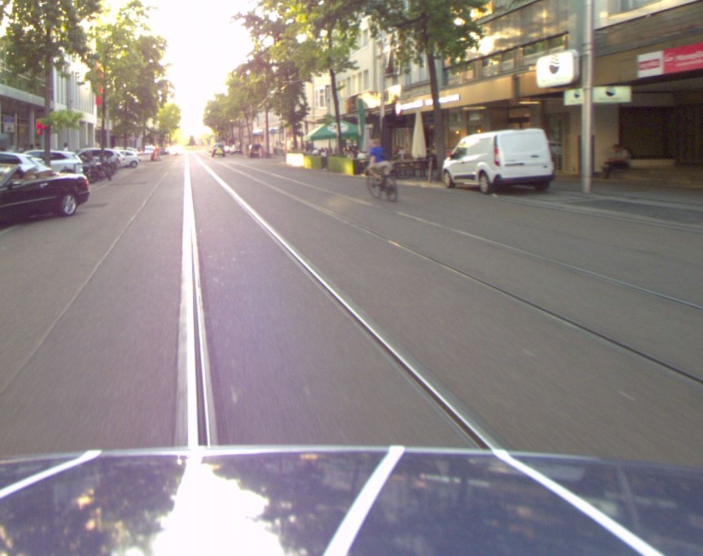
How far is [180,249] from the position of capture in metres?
9.20

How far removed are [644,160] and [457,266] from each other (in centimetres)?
1693

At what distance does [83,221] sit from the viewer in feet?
41.9

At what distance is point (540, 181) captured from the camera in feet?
59.3

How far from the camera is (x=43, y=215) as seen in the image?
39.0 feet

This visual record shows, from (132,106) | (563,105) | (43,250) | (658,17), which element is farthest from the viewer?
(132,106)

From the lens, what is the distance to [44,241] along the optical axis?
33.2 ft

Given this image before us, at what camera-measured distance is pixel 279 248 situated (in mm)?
9535

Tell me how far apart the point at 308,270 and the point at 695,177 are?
15.3 meters

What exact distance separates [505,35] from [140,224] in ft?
67.4

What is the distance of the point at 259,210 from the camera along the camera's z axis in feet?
48.5

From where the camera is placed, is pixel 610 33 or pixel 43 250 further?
pixel 610 33

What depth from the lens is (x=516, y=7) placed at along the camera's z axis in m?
25.3

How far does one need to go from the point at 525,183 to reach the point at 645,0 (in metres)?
7.64

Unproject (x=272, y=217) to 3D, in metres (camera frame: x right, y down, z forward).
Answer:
(-1.89, -1.34, 13.42)

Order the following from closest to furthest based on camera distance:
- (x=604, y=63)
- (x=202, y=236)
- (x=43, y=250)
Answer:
(x=43, y=250) → (x=202, y=236) → (x=604, y=63)

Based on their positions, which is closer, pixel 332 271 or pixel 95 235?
pixel 332 271

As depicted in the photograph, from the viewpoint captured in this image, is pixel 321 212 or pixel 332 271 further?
pixel 321 212

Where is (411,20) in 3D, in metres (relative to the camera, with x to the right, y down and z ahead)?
(2.39, -10.61, 24.35)

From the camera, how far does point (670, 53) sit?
50.9 feet

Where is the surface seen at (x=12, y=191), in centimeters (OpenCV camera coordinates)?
(-711, -164, 1101)

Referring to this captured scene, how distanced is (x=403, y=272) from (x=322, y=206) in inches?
318

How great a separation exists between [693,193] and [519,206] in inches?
184
